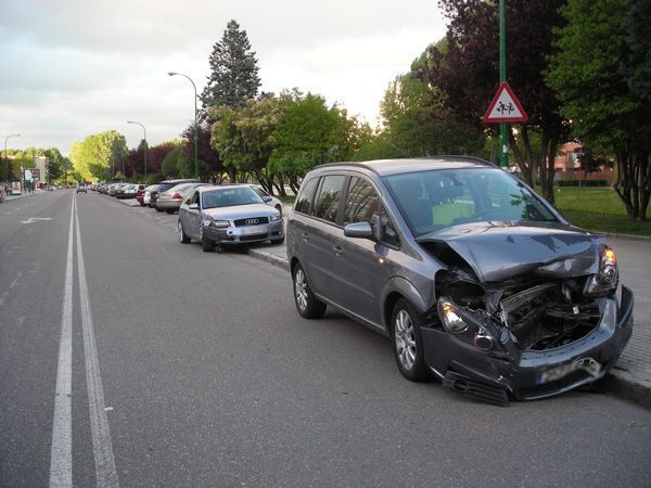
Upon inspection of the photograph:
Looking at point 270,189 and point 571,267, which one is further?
point 270,189

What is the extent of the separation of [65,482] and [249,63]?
69729 millimetres

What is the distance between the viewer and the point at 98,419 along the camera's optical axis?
463 cm

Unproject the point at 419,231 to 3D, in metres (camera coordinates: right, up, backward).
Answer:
(0.75, 0.10, -5.50)

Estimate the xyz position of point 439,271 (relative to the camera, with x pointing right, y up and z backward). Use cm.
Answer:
(82, -20, -492)

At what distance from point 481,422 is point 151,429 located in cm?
211

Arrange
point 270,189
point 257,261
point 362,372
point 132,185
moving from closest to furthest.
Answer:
point 362,372 → point 257,261 → point 270,189 → point 132,185

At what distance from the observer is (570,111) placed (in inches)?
613

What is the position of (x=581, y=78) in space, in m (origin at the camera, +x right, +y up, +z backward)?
(5.59, 3.62, -15.07)

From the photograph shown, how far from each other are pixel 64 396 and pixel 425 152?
1664 inches

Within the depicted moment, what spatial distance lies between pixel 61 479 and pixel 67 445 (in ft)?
1.69

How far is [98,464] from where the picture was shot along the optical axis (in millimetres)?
3891

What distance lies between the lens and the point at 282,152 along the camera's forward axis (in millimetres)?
40344

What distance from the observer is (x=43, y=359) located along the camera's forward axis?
20.4ft

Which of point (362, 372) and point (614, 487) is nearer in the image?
point (614, 487)

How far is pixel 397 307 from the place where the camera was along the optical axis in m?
5.39

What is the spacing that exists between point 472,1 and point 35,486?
64.6 ft

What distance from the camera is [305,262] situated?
7.51 metres

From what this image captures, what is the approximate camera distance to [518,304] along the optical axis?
471cm

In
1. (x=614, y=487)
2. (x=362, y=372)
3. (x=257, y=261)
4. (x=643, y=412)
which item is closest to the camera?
(x=614, y=487)

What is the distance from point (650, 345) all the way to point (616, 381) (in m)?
0.93

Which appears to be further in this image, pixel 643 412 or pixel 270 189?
pixel 270 189

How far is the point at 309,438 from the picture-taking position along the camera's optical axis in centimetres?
419
